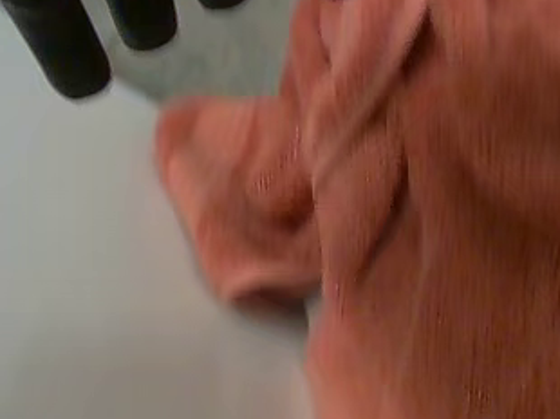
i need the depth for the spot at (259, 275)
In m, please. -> Close to 0.29 meters.
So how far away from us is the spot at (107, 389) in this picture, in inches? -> It's about 9 inches away.
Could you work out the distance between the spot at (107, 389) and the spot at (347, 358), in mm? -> They're about 79 millimeters apart.
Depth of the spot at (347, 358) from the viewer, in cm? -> Roughly 24 centimeters.
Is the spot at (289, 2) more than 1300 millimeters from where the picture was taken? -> No
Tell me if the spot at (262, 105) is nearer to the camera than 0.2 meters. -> No
